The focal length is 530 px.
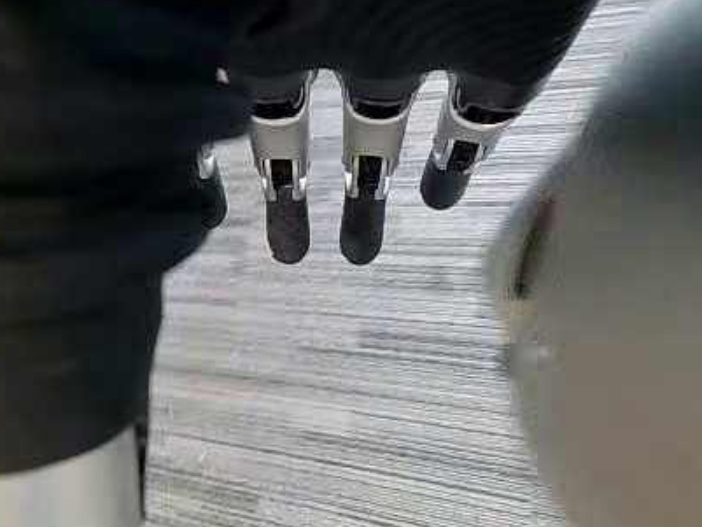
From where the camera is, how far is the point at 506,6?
0.066 m

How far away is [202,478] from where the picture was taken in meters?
0.667

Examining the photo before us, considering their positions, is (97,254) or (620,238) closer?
(97,254)

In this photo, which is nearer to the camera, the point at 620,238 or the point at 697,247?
the point at 697,247

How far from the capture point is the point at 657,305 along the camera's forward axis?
0.147 metres

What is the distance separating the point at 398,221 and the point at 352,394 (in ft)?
0.717

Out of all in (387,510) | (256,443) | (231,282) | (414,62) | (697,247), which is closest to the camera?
(414,62)

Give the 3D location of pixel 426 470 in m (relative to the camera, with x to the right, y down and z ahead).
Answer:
(0.082, 0.227, 0.580)

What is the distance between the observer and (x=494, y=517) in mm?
546

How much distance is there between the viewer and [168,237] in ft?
0.189

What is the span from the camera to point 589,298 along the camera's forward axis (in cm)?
16.8

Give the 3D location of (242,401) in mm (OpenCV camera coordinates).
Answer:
(-140, 179, 673)

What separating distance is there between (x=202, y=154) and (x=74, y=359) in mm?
27

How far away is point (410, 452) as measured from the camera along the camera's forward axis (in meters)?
0.590

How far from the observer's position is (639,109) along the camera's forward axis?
161 mm

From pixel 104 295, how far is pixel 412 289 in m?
0.591

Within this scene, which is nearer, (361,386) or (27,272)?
(27,272)

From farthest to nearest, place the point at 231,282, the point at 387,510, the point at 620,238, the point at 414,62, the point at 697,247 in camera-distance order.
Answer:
the point at 231,282
the point at 387,510
the point at 620,238
the point at 697,247
the point at 414,62

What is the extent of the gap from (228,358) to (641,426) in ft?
1.977

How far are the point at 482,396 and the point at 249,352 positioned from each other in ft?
0.973

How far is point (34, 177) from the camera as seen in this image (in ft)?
0.148

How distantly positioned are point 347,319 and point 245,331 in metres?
0.143

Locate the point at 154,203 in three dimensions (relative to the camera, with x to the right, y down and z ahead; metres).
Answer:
(-0.021, -0.006, 0.055)
